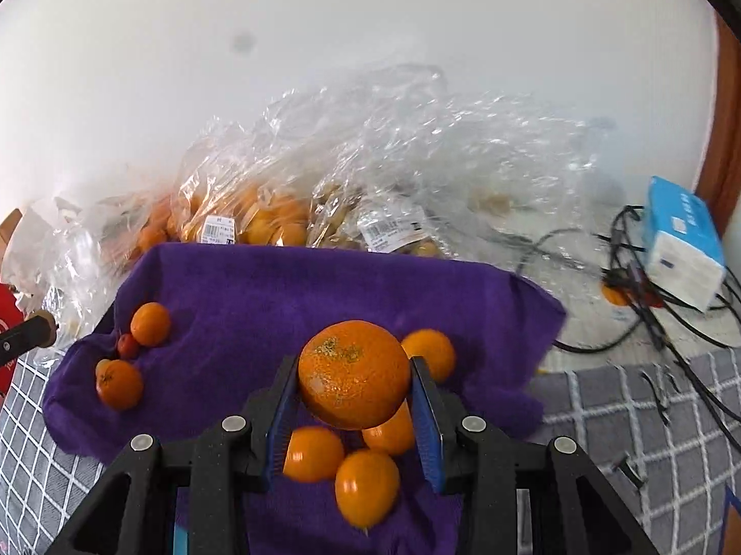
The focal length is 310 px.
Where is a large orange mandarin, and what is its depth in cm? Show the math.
Pixel: (354, 368)
Opposite edges: (298, 378), (410, 371)
Apparent span = √((410 − 298)² + (378 − 371)²) = 112 px
True span ≈ 3.8 cm
Distance from the camera = focal length × true span ÷ apparent span = 310 × 3.8 ÷ 112 = 10.5 cm
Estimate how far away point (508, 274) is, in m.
0.196
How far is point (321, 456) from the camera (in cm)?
13.9
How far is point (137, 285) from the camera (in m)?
0.261
